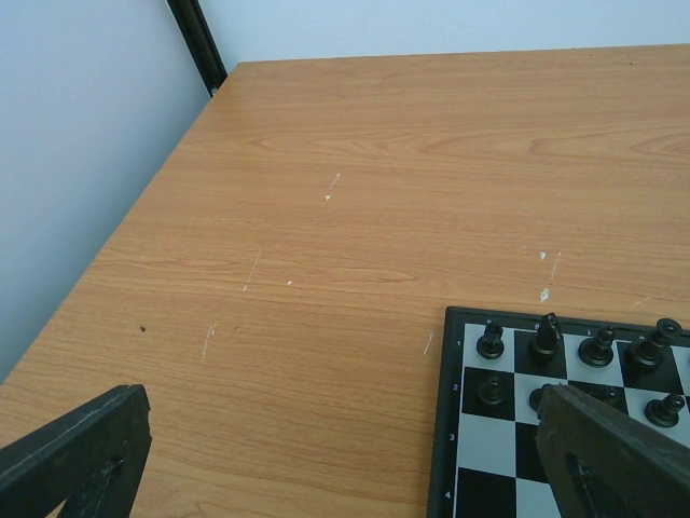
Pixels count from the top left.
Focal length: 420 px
line length the surface at column 194, row 431 to the surface at column 378, row 329: 0.152 meters
depth reading for the surface at column 21, row 145: 0.406 meters
camera range to the surface at column 378, row 329: 0.324 meters
